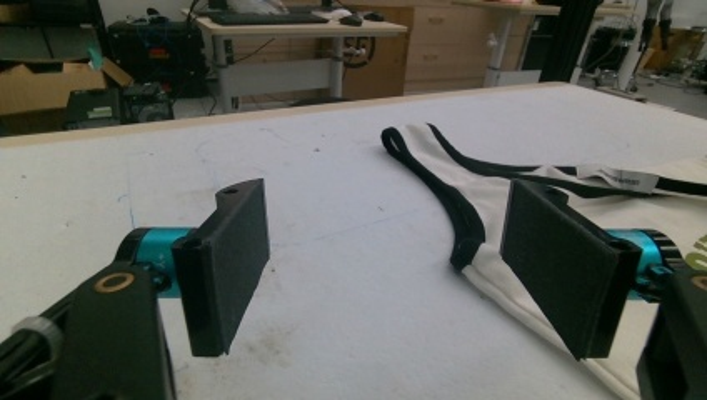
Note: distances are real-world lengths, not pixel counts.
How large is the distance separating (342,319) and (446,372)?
1.92 inches

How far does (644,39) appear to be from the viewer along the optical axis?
2367 millimetres

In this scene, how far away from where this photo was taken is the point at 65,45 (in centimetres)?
201.1

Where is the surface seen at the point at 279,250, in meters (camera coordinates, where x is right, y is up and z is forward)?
(-0.041, -0.028, 0.202)

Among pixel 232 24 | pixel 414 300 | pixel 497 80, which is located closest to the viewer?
pixel 414 300

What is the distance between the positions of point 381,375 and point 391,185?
154 mm

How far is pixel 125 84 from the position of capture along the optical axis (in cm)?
178.8

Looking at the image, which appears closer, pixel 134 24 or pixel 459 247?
pixel 459 247

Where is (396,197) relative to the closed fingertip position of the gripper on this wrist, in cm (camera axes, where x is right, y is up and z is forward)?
(2.0, 0.4, 14.7)

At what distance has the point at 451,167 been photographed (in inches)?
12.01

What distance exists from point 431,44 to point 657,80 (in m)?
2.420

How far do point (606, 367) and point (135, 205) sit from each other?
266mm

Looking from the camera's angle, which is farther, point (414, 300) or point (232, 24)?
point (232, 24)

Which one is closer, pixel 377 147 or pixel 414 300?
pixel 414 300

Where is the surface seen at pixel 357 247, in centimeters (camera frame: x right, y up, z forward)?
(0.2, -2.7, 20.8)

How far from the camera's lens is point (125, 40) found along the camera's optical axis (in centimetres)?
199.4

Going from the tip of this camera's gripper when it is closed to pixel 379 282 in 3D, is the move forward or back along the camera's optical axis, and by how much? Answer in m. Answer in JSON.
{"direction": "forward", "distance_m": 0.074}

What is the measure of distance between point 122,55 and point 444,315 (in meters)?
2.442

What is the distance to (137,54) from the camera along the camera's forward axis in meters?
2.043

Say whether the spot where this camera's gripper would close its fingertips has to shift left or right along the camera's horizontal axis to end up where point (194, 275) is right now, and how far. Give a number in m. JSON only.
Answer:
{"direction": "left", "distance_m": 0.041}

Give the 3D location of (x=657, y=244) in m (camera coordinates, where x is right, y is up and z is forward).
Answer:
(0.066, -0.010, 0.078)

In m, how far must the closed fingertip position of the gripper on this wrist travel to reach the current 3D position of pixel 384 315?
0.076

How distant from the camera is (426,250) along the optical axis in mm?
209

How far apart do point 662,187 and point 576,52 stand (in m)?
1.174

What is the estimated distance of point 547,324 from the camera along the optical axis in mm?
167

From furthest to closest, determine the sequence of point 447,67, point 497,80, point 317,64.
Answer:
point 447,67 > point 497,80 > point 317,64

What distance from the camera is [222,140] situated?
0.324 metres
